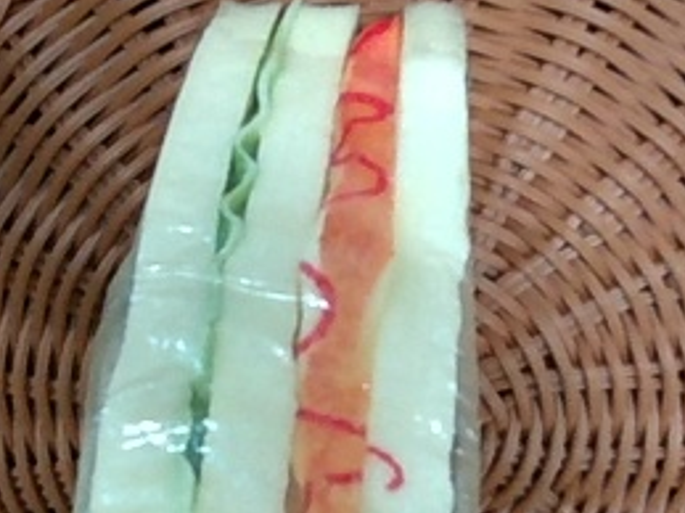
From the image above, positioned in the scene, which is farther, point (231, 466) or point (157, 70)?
point (157, 70)

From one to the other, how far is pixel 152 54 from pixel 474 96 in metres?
0.065

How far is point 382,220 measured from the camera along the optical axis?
0.157 metres

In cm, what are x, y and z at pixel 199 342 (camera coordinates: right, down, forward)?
(-2.1, 1.2, 14.6)

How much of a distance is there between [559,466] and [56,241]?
117 millimetres

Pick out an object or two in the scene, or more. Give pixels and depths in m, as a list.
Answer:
- sandwich (279, 474): 0.137 m

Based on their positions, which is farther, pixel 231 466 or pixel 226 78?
pixel 226 78

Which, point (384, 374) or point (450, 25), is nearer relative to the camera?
point (384, 374)

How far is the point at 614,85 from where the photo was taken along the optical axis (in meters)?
0.204

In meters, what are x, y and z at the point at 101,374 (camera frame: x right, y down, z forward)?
(-0.036, 0.018, 0.152)

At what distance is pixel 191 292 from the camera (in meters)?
0.151

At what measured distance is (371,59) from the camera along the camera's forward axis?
174 millimetres

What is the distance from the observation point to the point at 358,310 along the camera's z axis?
0.491 ft

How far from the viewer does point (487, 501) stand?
0.737 ft

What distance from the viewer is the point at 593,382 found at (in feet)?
0.716

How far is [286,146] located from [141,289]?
3.3 cm

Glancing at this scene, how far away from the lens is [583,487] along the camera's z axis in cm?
22.5

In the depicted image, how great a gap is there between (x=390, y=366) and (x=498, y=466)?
86 mm
